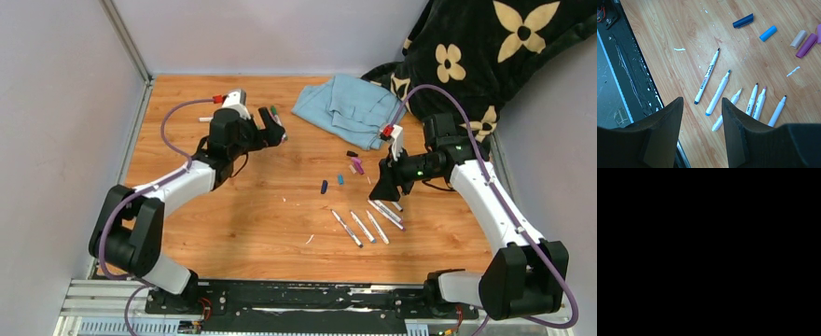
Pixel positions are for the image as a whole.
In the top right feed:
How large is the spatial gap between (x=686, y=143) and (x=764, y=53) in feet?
0.89

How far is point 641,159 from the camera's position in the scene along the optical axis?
0.06 m

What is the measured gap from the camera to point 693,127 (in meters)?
0.32

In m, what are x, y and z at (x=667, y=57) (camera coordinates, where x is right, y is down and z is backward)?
(-0.103, -0.067, -0.349)

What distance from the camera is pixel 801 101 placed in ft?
0.79

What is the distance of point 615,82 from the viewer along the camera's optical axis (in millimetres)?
423

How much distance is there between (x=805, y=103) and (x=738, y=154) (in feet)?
0.75

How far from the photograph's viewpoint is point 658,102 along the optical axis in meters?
0.36

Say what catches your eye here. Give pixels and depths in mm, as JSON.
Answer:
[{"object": "loose caps", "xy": [768, 33], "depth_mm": 250}]

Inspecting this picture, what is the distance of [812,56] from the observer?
0.23 m

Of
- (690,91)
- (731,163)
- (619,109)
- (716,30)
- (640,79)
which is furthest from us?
(619,109)

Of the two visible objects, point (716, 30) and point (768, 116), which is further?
point (716, 30)

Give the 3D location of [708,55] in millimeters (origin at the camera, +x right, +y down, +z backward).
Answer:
(1, -61, -306)

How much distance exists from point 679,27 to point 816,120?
341 mm

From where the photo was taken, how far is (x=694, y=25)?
0.32 m

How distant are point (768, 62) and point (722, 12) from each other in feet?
0.47

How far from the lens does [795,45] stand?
233 millimetres

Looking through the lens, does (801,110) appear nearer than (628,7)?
Yes
